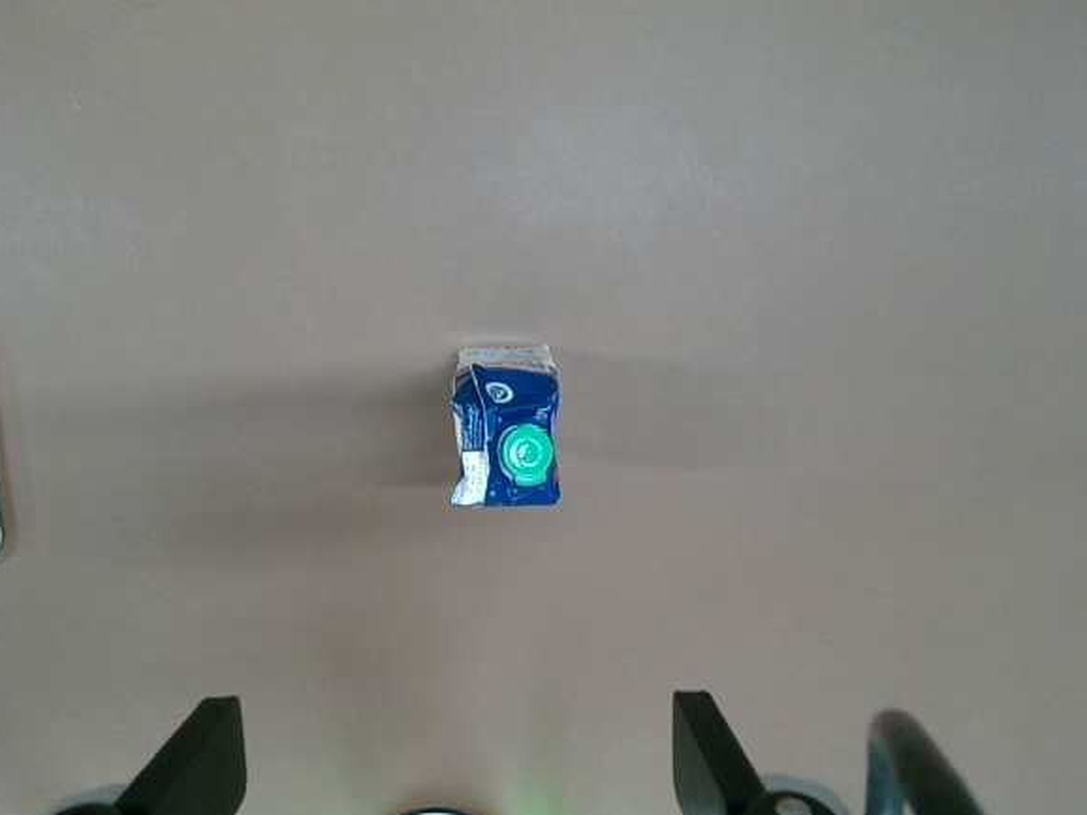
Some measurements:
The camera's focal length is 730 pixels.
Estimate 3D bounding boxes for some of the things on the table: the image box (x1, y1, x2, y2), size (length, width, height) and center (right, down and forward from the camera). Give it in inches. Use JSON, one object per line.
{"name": "blue milk carton", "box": [451, 346, 560, 506], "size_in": [3.1, 2.5, 8.0], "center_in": [-1.1, 0.0, 20.7]}

